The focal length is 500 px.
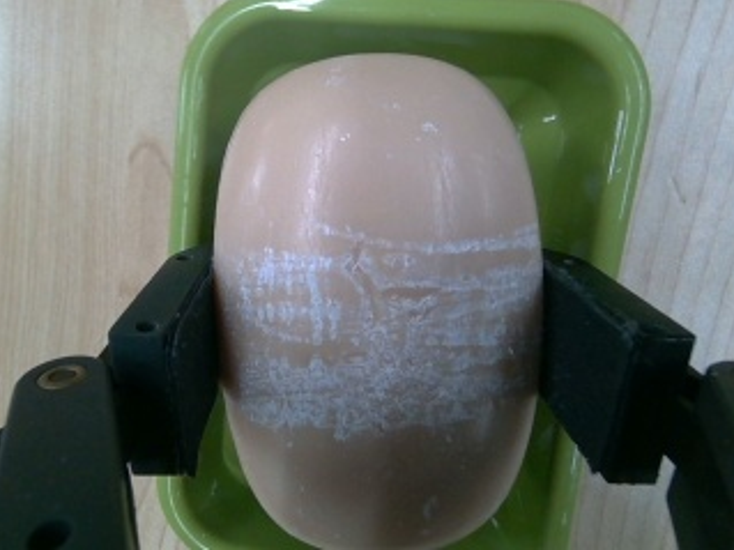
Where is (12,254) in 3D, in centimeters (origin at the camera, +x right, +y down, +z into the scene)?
(-10.8, -0.6, 14.2)

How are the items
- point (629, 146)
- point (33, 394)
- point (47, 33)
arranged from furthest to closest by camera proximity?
point (47, 33), point (629, 146), point (33, 394)

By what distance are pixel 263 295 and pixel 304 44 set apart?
5.9cm

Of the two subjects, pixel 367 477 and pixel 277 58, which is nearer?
pixel 367 477

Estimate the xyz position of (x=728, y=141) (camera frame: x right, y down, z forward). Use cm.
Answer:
(8.8, -3.3, 13.0)

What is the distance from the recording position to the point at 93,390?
0.061 m

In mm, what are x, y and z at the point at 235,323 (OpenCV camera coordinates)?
(-20, 7, 73)

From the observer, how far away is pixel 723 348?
0.136 meters

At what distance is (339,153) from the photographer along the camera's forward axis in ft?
0.221

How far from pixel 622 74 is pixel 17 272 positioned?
164 mm

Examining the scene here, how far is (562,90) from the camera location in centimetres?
10.5

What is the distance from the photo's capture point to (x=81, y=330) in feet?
0.474

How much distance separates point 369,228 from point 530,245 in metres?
0.025

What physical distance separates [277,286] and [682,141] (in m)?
0.114

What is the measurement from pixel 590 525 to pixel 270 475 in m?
0.109

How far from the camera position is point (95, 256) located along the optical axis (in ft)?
0.463

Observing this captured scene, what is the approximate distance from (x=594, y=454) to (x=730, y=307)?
0.087 meters

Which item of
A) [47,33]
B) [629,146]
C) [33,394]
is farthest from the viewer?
[47,33]

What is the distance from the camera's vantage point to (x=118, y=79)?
132mm

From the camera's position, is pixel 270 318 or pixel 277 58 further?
pixel 277 58

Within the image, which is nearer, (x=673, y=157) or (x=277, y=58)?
(x=277, y=58)

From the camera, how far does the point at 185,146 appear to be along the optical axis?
101 mm

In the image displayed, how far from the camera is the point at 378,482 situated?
74mm
